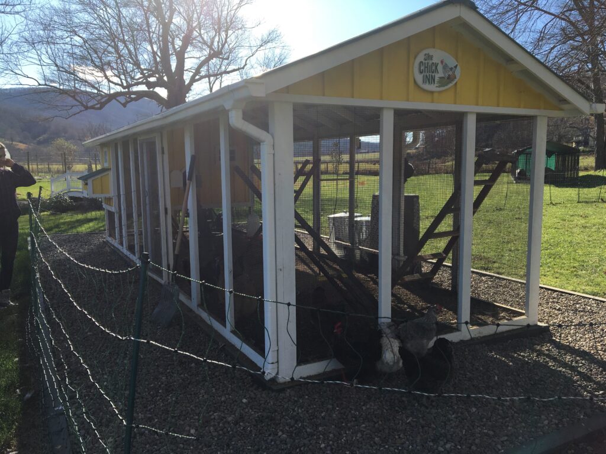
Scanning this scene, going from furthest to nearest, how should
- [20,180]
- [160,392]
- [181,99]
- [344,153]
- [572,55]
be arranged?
[181,99], [572,55], [20,180], [344,153], [160,392]

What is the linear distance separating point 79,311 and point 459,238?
4704 millimetres

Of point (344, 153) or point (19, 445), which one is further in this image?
point (344, 153)

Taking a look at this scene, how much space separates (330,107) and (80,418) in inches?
130

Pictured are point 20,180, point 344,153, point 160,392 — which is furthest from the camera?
point 20,180

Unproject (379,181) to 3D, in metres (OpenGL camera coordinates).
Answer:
(0.70, 0.41, -4.26)

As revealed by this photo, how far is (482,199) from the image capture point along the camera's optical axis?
16.0 feet

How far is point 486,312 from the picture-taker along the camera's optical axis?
5355 millimetres

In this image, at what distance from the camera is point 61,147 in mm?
51438

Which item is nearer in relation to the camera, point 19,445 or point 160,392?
point 19,445

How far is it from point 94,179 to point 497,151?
7202 mm

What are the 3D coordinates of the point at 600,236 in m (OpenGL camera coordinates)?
(7.03, -0.22, -11.03)

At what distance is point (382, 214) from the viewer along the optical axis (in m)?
4.23

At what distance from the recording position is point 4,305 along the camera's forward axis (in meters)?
6.12

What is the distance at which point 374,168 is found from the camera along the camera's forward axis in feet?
14.6

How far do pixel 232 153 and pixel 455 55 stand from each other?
2432 mm

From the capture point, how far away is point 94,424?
3.49 m

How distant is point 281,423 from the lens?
11.4 feet

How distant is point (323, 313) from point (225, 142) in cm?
190

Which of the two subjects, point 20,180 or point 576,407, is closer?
point 576,407

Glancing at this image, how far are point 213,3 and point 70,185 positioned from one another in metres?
13.3

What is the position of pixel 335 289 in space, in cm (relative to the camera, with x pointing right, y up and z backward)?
(34, -64, -479)

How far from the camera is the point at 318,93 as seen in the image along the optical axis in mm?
3768
